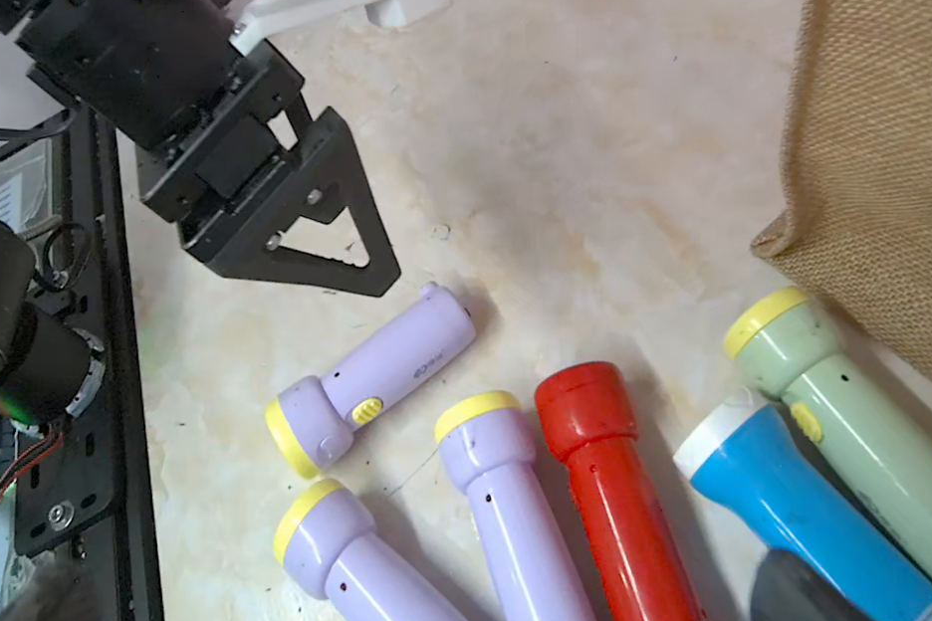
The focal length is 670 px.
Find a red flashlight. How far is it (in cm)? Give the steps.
Location: (589, 425)
Endpoints: (587, 538), (661, 512)
Span in the image = √((661 - 587)² + (538 - 512)²) = 78 px
True span ≈ 3.3 cm
Depth = focal length × true span / span in the image = 670 × 3.3 / 78 = 28.3 cm
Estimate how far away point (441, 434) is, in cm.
33.1
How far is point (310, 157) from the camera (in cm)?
23.2
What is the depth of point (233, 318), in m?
0.463
